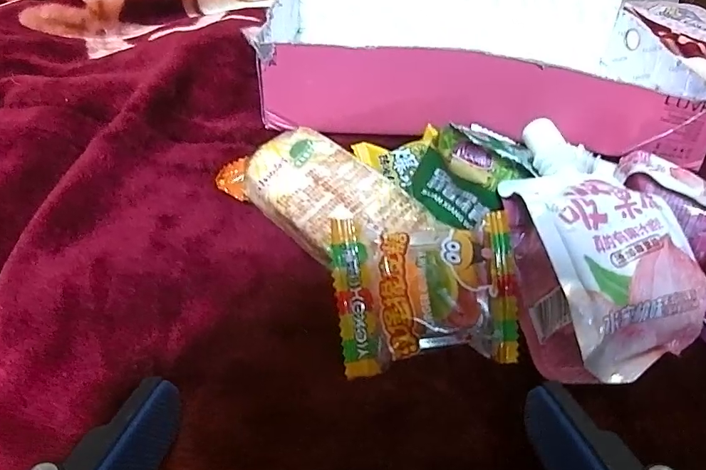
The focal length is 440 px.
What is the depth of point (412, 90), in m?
0.189
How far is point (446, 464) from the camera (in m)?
0.108
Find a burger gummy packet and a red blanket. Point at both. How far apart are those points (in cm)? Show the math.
Burger gummy packet: pixel (412, 290), depth: about 13.0 cm
Red blanket: pixel (36, 243), depth: about 14.6 cm
Difference across the image: about 14.7 cm
Depth difference = 14.6 - 13.0 = 1.6 cm
Straight-line distance = sqrt(difference across the image^2 + depth difference^2) = sqrt(14.7^2 + 1.6^2) = 14.8 cm
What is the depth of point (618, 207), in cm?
12.8
